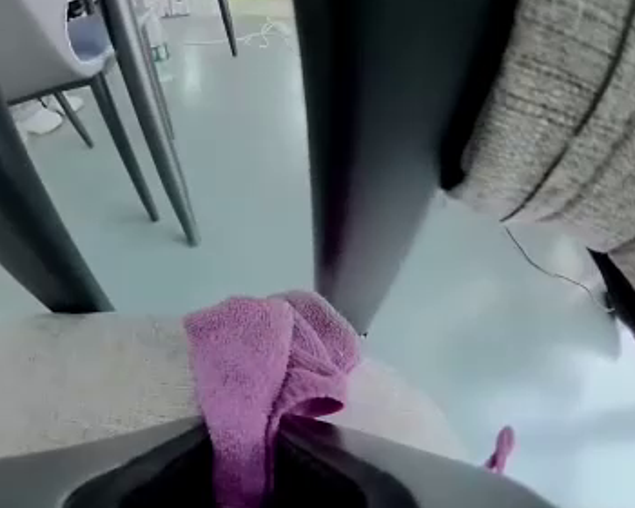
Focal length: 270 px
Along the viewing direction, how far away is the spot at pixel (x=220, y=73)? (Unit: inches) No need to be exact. 43 inches
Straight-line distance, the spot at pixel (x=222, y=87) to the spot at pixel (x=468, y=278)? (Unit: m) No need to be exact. 1.15 meters
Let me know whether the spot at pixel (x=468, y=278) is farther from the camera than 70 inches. No
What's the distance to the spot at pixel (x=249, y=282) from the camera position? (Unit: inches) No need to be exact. 24 inches
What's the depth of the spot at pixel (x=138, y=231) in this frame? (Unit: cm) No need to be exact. 60 centimeters
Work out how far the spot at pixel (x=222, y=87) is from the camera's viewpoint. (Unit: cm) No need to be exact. 103 centimeters
